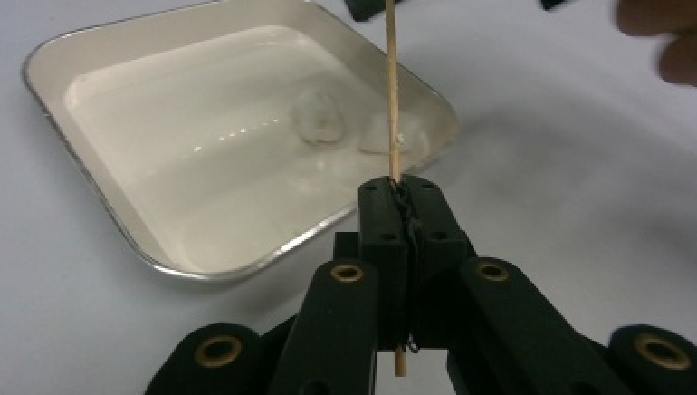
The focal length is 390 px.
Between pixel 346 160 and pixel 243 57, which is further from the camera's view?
pixel 243 57

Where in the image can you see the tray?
(154,252)

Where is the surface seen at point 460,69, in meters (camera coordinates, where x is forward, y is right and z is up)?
(0.250, 0.072, 0.082)

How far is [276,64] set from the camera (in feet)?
0.723

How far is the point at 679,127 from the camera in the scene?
0.817 feet

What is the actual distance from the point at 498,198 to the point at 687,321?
0.090m

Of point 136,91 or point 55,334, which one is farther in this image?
point 136,91

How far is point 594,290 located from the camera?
0.162m

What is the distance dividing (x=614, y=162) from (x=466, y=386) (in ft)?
0.665

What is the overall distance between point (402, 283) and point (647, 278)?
0.509 ft

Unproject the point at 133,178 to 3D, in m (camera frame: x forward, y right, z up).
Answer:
(0.160, -0.087, 0.008)

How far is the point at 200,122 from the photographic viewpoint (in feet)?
0.605

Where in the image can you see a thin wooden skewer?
(393, 80)

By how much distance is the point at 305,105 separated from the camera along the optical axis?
0.202m

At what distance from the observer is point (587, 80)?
0.875ft

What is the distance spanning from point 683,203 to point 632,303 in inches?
3.32

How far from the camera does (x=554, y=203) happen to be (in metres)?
0.189

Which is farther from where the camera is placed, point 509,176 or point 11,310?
point 509,176

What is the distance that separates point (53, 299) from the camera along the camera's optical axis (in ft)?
0.421
